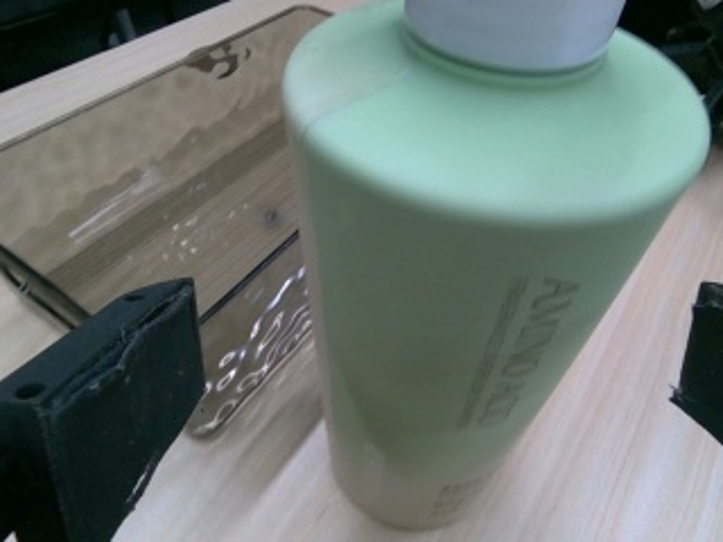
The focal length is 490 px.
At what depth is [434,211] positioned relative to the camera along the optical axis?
0.236 ft

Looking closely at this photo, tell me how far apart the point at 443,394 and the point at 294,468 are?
0.449 feet

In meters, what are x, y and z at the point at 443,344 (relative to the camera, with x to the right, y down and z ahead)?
(0.016, 0.014, 0.096)

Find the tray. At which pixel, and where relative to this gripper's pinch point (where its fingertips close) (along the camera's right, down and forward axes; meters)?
(132, 190), offset (-0.161, -0.058, 0.205)

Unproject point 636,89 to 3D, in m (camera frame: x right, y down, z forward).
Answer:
(0.051, -0.034, 0.087)

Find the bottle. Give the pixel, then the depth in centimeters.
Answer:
[462, 251], 7.6 centimeters

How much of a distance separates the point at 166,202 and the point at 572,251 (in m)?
0.304

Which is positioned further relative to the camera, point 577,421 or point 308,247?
point 577,421

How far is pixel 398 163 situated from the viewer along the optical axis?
74mm

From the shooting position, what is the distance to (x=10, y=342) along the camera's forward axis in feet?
0.880

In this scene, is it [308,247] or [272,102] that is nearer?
[308,247]

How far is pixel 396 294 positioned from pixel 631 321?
0.236 m

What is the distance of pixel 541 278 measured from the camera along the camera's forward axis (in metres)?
0.079

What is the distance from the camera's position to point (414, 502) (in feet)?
0.571

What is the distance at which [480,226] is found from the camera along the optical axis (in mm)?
71

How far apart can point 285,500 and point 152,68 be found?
0.396m

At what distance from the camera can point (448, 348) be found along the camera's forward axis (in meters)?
0.097

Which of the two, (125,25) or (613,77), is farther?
(125,25)

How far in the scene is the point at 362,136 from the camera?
0.078m
